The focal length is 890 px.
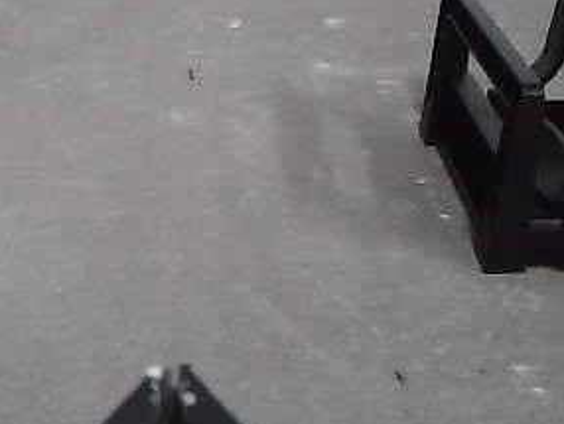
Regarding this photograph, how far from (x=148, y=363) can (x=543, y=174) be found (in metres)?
0.184

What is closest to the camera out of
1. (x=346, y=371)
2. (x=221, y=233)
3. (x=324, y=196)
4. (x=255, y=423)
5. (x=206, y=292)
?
(x=255, y=423)

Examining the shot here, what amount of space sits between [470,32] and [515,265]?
0.331 feet

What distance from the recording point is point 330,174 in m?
0.428

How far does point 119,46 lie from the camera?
54.8cm

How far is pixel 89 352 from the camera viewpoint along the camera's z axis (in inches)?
12.23

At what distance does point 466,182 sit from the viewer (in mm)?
406

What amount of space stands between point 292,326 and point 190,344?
1.53 inches

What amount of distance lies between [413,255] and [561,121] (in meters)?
0.113

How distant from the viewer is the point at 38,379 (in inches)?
11.69

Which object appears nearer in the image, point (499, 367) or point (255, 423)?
point (255, 423)

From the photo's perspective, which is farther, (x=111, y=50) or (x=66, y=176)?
(x=111, y=50)

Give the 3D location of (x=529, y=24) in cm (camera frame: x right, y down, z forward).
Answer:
(15.8, -12.1, 60.5)

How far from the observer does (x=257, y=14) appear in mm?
601

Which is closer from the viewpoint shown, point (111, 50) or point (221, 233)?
point (221, 233)

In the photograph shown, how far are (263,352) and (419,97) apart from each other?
9.11 inches

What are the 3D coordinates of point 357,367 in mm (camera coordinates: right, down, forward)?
(26, 54, 315)

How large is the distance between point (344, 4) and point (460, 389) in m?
0.374

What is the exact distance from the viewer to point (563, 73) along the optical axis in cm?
53.7

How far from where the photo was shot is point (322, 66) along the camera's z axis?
53.5 centimetres

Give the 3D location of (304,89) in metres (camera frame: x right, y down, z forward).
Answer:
(0.012, -0.069, 0.507)

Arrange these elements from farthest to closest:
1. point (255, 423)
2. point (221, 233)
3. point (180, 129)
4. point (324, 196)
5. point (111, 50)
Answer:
point (111, 50) → point (180, 129) → point (324, 196) → point (221, 233) → point (255, 423)

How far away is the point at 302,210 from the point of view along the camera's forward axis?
1.310 feet
